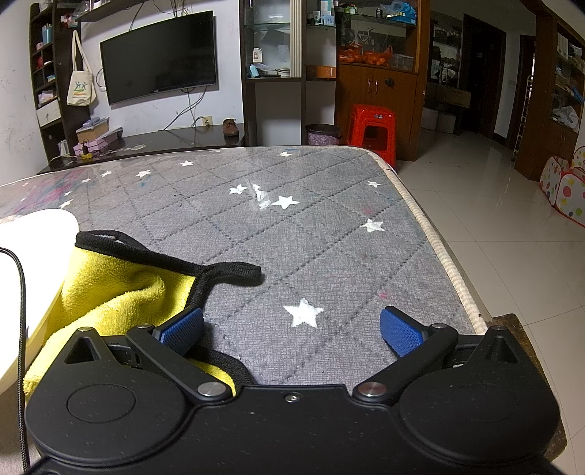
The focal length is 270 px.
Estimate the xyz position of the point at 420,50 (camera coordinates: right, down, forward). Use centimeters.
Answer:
(100.5, -151.9, 160.0)

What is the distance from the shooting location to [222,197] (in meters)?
0.27

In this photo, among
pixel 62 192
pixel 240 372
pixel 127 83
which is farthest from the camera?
pixel 127 83

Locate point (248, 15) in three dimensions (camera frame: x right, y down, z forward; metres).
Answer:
(-0.291, -1.447, 1.289)

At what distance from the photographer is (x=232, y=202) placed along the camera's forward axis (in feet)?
0.85

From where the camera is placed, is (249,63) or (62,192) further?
(249,63)

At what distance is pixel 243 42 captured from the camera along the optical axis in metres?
1.32

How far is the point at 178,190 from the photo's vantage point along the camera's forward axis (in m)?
0.28

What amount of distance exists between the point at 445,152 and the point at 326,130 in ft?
5.54

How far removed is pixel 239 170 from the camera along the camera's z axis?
320 millimetres

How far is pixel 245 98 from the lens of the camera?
5.017ft

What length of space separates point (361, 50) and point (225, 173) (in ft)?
6.94

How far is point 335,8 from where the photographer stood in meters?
1.43

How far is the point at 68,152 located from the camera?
170.2 cm

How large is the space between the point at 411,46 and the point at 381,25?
318 mm

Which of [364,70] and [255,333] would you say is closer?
[255,333]

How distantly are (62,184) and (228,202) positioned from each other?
35.0 centimetres

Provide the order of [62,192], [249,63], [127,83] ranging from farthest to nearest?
[127,83] → [249,63] → [62,192]

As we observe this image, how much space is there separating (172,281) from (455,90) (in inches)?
161.86

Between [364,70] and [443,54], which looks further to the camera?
[443,54]

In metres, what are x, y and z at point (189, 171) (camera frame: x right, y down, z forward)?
(-0.134, -0.090, 0.325)

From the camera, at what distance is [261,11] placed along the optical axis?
1.39 meters

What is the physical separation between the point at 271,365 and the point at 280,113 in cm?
203.2
